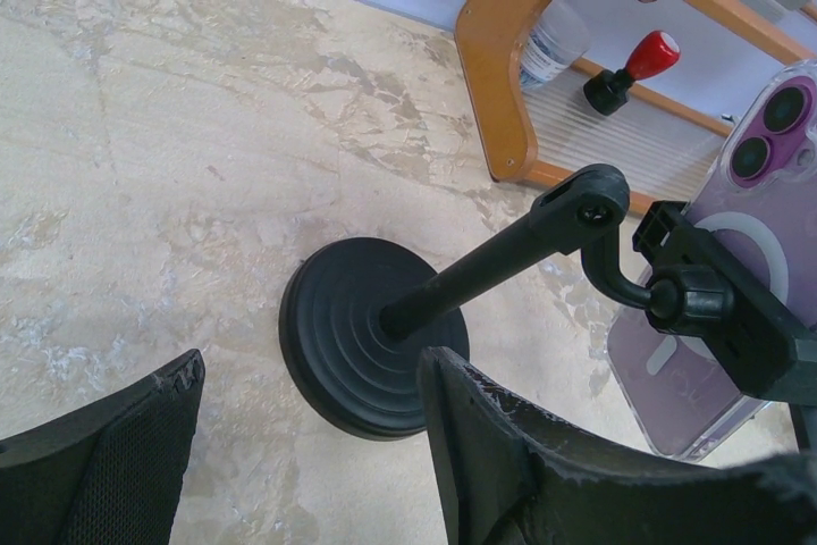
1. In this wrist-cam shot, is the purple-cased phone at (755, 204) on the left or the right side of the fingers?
right
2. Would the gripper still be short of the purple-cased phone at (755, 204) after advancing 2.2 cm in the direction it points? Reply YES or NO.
YES
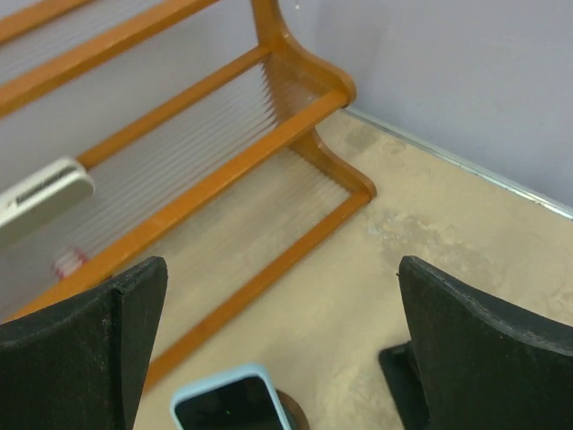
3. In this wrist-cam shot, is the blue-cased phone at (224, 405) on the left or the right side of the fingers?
left
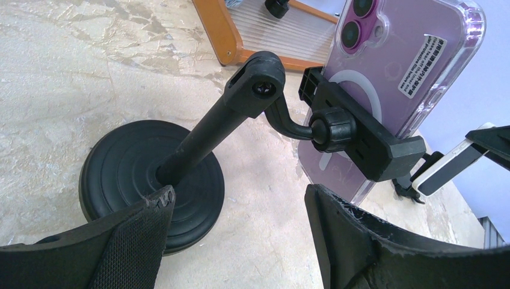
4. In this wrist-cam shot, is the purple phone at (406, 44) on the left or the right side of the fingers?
right
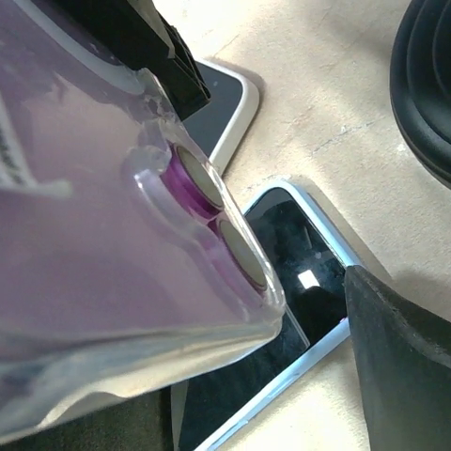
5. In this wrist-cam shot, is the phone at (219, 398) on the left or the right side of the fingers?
left
